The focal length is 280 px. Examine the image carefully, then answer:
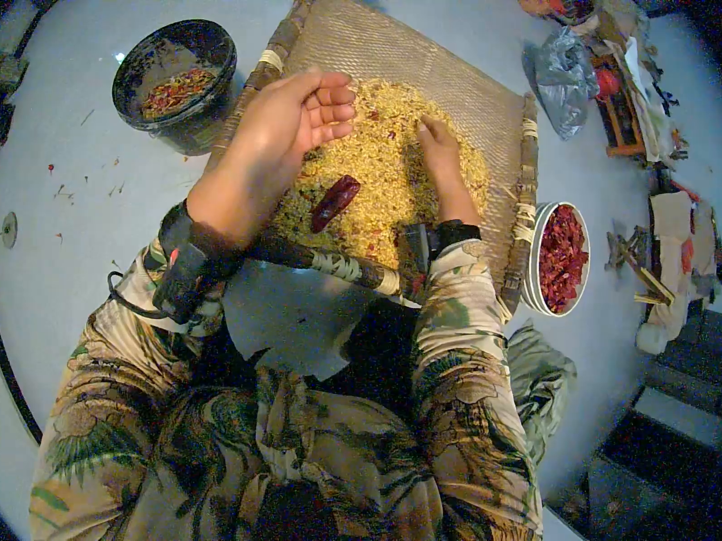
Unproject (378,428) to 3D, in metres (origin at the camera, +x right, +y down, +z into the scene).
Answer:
(0.018, 0.145, 0.227)

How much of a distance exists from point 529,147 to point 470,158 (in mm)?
164

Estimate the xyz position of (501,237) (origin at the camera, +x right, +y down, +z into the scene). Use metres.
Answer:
(0.276, -0.063, 0.495)

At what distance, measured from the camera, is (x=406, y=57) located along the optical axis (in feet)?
1.454

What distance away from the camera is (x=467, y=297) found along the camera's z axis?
1.014 feet

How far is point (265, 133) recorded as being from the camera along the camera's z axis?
17.3 centimetres

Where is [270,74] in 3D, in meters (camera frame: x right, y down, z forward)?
(-0.121, -0.276, 0.302)

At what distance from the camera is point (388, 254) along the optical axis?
45.7 cm

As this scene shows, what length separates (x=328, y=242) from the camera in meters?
0.440

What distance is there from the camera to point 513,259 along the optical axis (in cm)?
47.2

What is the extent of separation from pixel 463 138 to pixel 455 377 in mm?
475

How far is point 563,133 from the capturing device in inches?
36.90

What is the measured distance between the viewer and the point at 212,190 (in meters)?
0.168

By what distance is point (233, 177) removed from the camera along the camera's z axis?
16.9 centimetres
